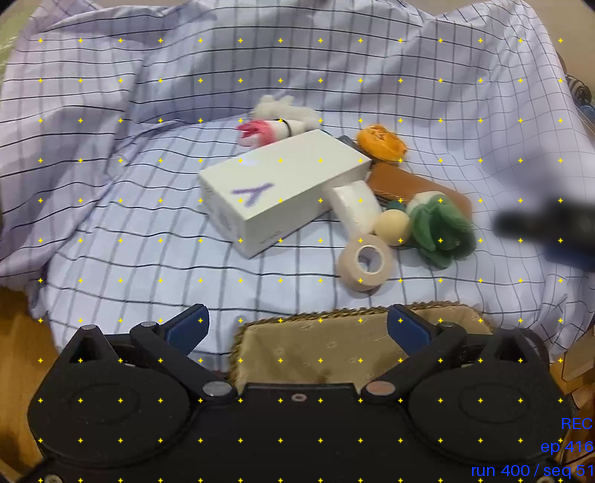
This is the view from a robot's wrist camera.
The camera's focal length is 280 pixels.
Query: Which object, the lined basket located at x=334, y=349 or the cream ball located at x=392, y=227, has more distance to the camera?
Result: the cream ball
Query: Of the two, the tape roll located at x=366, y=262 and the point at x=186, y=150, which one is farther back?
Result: the point at x=186, y=150
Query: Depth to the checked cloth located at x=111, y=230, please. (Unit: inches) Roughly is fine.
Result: ~10 inches
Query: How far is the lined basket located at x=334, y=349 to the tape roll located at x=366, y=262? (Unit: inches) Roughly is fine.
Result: ~3 inches
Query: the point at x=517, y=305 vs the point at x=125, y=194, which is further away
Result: the point at x=125, y=194
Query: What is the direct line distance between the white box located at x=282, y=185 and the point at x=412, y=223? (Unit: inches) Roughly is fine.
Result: ~5 inches
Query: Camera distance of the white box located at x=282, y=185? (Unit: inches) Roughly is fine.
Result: ~10 inches
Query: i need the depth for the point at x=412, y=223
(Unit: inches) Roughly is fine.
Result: ~9 inches
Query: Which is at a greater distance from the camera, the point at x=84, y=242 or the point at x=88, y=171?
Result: the point at x=88, y=171
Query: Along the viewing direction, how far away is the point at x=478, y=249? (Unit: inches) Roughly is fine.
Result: ~11 inches
